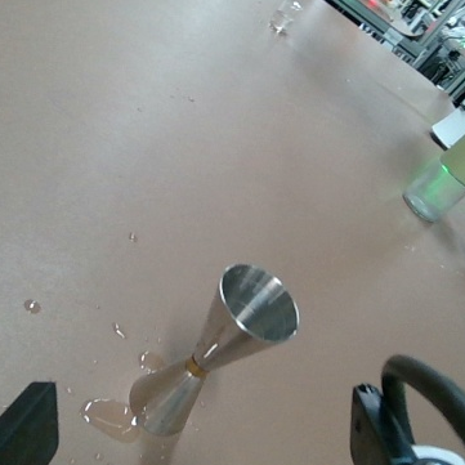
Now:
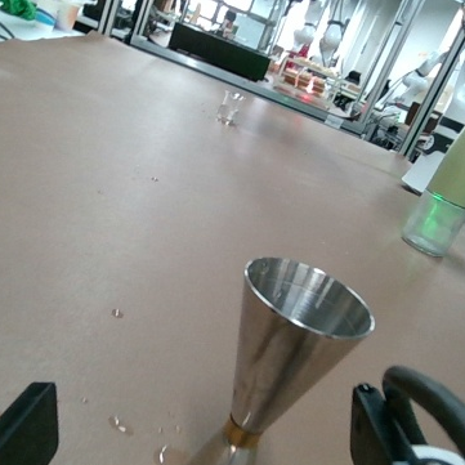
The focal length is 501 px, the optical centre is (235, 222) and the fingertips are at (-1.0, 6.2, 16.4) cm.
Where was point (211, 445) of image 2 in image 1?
[176, 367]
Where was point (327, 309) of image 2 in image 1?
[275, 308]
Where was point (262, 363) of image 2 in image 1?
[218, 336]
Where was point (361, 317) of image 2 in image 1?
[292, 326]
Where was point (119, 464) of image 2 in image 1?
[113, 358]
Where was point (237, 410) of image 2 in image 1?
[197, 353]
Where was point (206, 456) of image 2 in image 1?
[171, 373]
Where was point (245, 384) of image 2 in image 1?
[205, 343]
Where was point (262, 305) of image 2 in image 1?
[223, 306]
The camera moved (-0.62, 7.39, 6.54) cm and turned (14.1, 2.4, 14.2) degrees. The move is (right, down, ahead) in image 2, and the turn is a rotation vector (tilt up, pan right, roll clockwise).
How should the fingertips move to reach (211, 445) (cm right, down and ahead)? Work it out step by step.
Same point in image 1: (176, 367)
Lens distortion: small
Without the rotation = (176, 367) rotated by (-14.1, -2.4, -14.2) degrees = (205, 529)
Shift in y = 529 - 445 = 84 px
Pixels from centre = 529 - 222 = 307 px
Depth = (focal length × move down - pixels from centre × move ahead) / shift = (501 × 7.39 - 307 × 6.54) / 84 = (3702.39 - 2007.78) / 84 = 1694.61 / 84 = 20.2 cm
Right of the camera = (x - centre x) × depth / focal length = (211 - 235) × 20.2 / 501 = -1.0 cm
Down from the camera = (y - centre y) × depth / focal length = (445 - 222) × 20.2 / 501 = 9.0 cm
From the fingertips = (right, down, depth) - fingertips = (-1.0, 9.0, 20.2) - (-1.0, 6.2, 16.4) = (0.0, 2.8, 3.8) cm
Between the fingers? no
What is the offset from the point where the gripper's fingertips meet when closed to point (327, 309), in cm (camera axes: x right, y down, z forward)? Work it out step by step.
Same point in image 1: (275, 308)
Lens distortion: small
Without the rotation = (275, 308) rotated by (-14.1, -2.4, -14.2) degrees = (293, 430)
Shift in y = 430 - 309 = 121 px
Pixels from centre = 430 - 222 = 208 px
Depth = (focal length × move down - pixels from centre × move ahead) / shift = (501 × 7.39 - 208 × 6.54) / 121 = (3702.39 - 1360.32) / 121 = 2342.07 / 121 = 19.4 cm
Right of the camera = (x - centre x) × depth / focal length = (327 - 235) × 19.4 / 501 = 3.6 cm
Down from the camera = (y - centre y) × depth / focal length = (309 - 222) × 19.4 / 501 = 3.4 cm
From the fingertips = (right, down, depth) - fingertips = (3.6, 3.4, 19.4) - (-1.0, 6.2, 16.4) = (4.6, -2.8, 3.0) cm
Between the fingers? no
